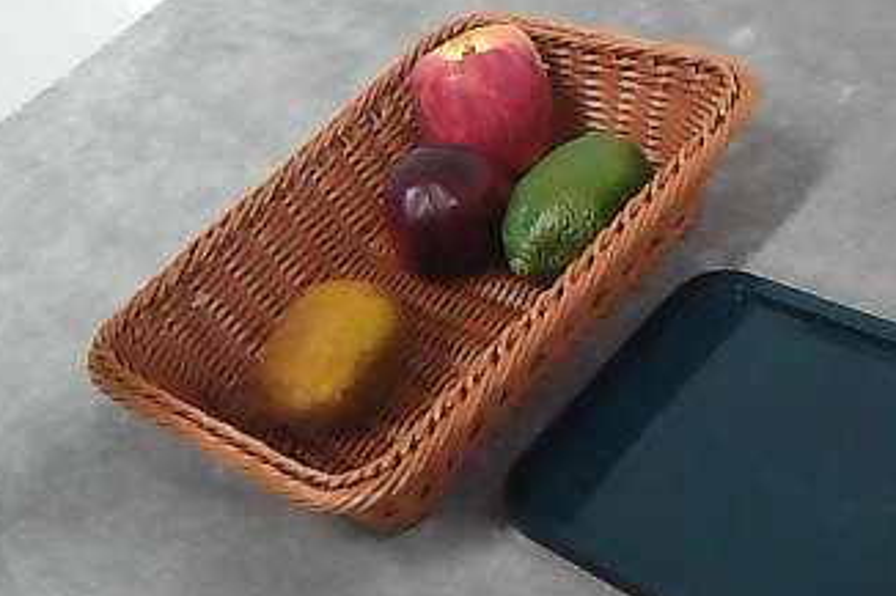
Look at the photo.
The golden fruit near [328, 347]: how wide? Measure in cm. I'd estimate 6.5 cm.
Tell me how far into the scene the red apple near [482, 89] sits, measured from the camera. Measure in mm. I'd say 593 mm.
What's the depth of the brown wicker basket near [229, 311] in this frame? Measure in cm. 59.9 cm from the camera.
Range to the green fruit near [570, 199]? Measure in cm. Roughly 54.4 cm.
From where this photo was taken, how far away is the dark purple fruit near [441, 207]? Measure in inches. Its depth is about 22.2 in.
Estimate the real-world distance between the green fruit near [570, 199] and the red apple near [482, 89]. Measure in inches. I'd say 3.4 in.
